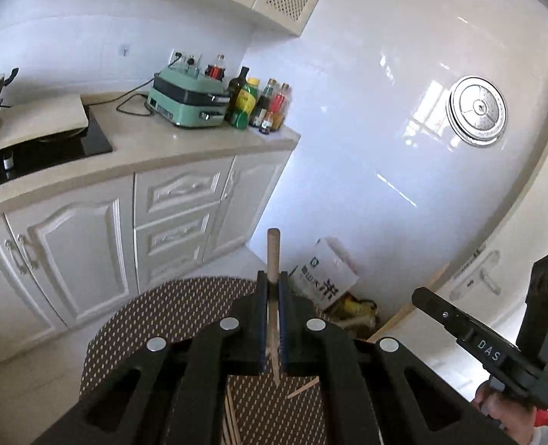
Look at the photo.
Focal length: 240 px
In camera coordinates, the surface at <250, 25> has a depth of 989 millimetres.
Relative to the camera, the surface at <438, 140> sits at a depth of 749 millimetres.
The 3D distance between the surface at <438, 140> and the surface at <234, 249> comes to 1280 millimetres.
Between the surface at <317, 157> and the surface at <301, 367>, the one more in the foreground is the surface at <301, 367>.
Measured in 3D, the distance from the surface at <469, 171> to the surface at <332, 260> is 738 millimetres.
